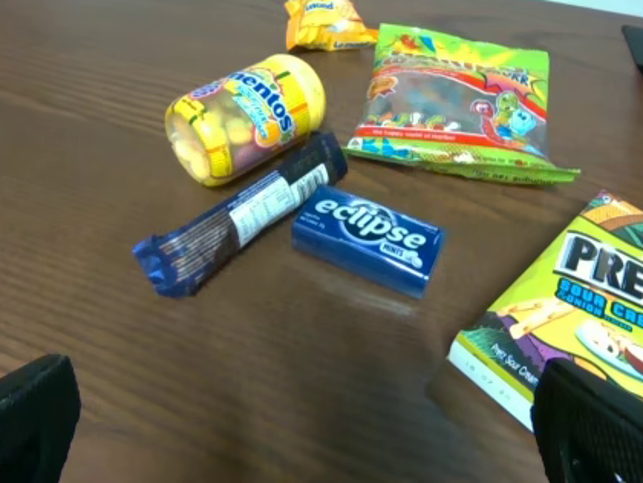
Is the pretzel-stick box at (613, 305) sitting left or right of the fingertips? Right
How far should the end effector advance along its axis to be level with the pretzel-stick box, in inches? Approximately 4.5in
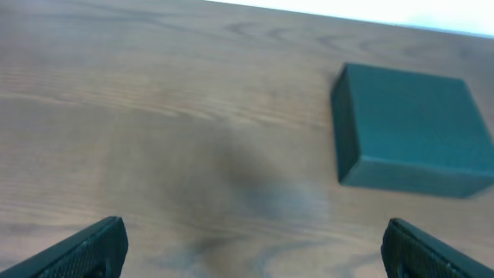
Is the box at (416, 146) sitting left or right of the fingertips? Right
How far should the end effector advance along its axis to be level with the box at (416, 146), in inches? Approximately 9.9in
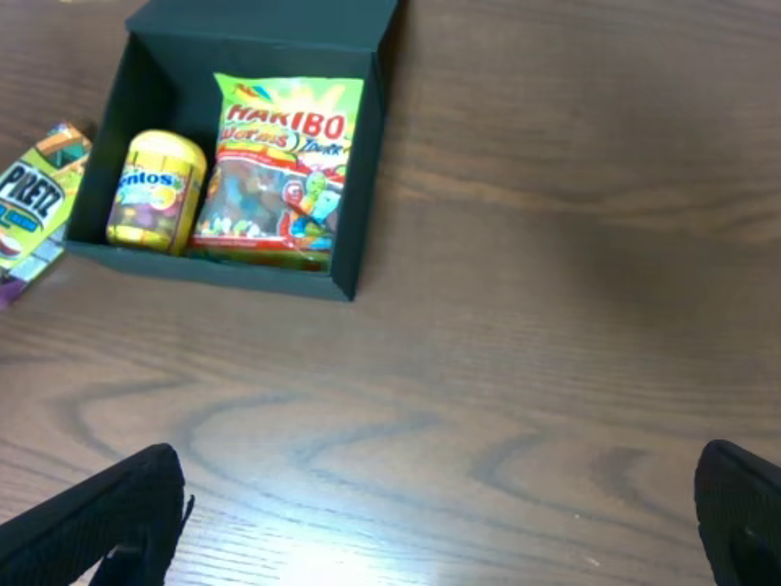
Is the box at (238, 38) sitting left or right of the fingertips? Left
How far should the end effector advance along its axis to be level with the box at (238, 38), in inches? Approximately 14.7in
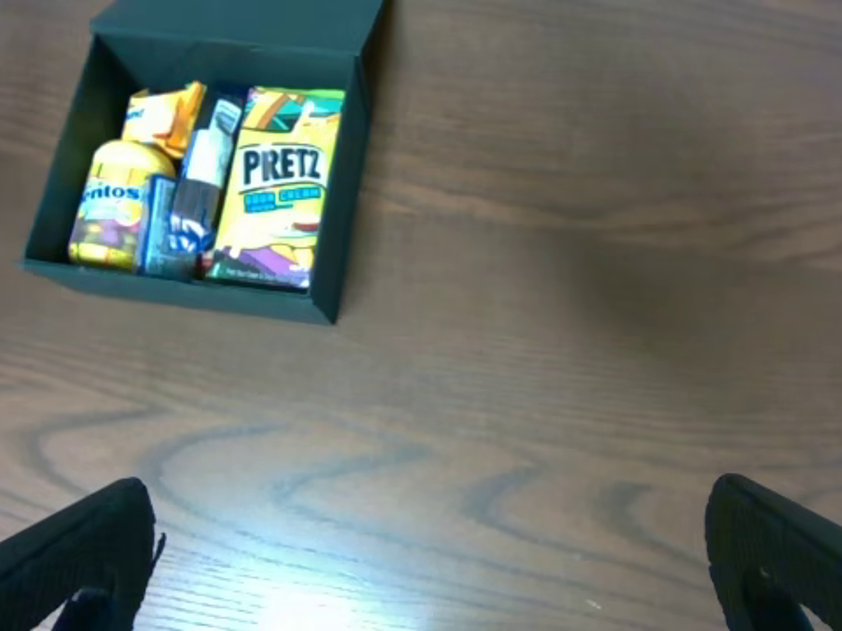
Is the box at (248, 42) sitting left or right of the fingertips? Left
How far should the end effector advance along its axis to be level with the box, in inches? Approximately 14.6in
